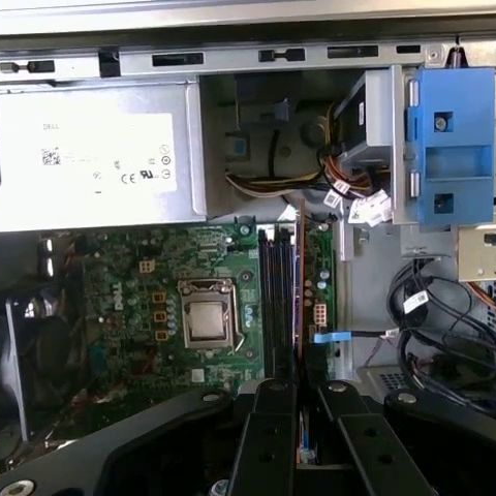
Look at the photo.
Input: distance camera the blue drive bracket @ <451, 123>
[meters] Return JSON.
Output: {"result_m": 0.22}
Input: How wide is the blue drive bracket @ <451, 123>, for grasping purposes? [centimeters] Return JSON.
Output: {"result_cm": 4}
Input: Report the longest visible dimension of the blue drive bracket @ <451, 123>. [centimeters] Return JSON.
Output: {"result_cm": 8}
